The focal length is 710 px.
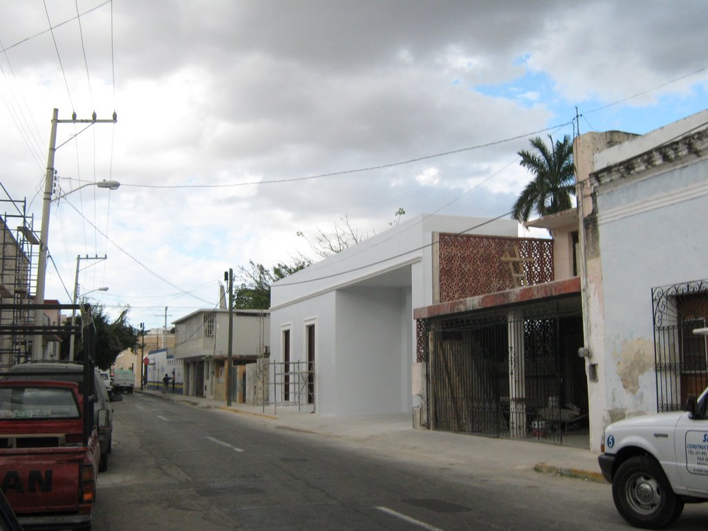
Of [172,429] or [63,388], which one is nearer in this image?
[63,388]

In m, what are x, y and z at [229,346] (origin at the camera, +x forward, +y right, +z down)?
(37.16, -6.49, 4.19)

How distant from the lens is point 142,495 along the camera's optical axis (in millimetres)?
9820

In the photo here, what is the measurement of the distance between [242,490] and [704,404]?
6021 millimetres

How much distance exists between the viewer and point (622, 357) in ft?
43.0

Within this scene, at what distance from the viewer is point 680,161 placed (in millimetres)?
12062

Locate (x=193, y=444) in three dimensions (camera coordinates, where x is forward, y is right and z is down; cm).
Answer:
(1625, -366, 406)

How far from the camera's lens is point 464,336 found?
19406 mm

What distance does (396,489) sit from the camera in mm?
10188

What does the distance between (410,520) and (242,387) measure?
33457 mm

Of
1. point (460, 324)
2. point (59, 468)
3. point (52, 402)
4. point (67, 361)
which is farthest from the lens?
point (460, 324)

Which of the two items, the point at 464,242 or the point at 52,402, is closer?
the point at 52,402

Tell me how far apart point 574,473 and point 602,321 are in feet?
10.6

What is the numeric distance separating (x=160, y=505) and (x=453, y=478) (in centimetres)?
479

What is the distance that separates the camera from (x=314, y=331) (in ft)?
97.2

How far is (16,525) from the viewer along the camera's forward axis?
3.07 metres

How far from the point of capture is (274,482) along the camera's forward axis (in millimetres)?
10586

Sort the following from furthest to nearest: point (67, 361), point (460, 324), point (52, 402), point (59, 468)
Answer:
point (460, 324)
point (67, 361)
point (52, 402)
point (59, 468)

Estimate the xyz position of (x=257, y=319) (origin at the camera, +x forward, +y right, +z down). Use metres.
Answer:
(49.38, -6.66, 3.75)

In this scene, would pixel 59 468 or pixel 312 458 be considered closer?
pixel 59 468

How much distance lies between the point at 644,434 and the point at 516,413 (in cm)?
933

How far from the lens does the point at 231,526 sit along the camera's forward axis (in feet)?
25.3

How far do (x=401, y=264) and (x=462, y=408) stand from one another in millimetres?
5006
